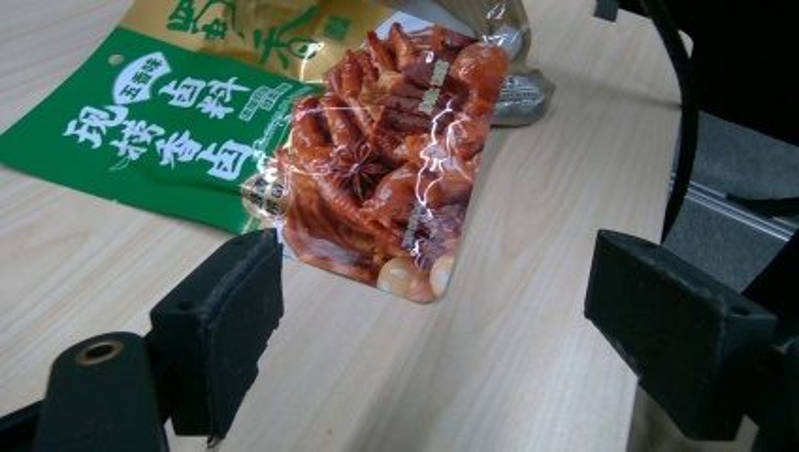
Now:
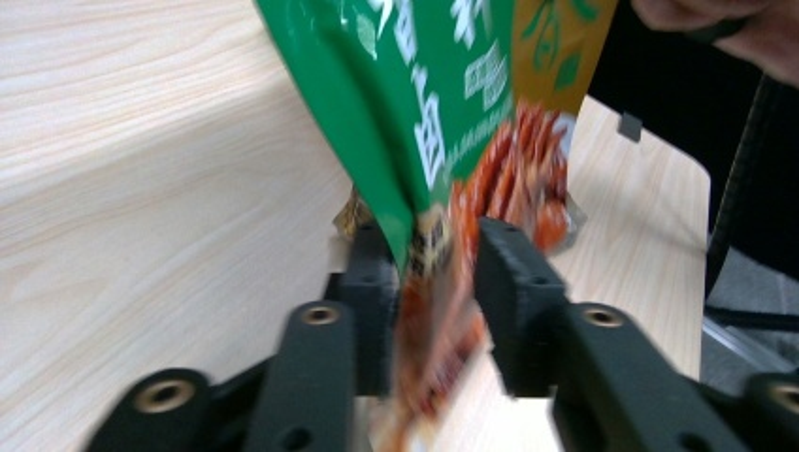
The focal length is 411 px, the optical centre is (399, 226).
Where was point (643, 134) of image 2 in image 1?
[620, 13]
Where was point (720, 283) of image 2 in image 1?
[761, 176]
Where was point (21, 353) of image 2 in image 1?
[117, 227]
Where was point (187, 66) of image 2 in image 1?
hidden
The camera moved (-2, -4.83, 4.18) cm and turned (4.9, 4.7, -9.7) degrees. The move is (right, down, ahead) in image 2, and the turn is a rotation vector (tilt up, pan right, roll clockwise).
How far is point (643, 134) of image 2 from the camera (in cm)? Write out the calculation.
Same point in image 1: (620, 13)
Lens distortion: small
Without the rotation = (620, 13) rotated by (-4.9, -4.7, 9.7) degrees = (599, 97)
Shift in x = 599 − 643 = -44 px
Pixels from centre = 599 − 399 = 200 px
Depth = (focal length × move right − pixels from centre × move ahead) / shift = (411 × (-2) − 200 × 4.18) / (-44) = (-822 − 836) / (-44) = -1658 / (-44) = 37.7 cm
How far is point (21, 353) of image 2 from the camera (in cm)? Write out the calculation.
Same point in image 1: (117, 227)
Lens distortion: small
Without the rotation = (117, 227) rotated by (-4.9, -4.7, 9.7) degrees = (66, 210)
Shift in y = 210 − 353 = -143 px
Pixels from centre = 210 − 226 = -16 px
Depth = (focal length × move down − pixels from centre × move ahead) / shift = (411 × (-4.83) − (-16) × 4.18) / (-143) = (-1985.13 − (-66.88)) / (-143) = -1918.25 / (-143) = 13.4 cm
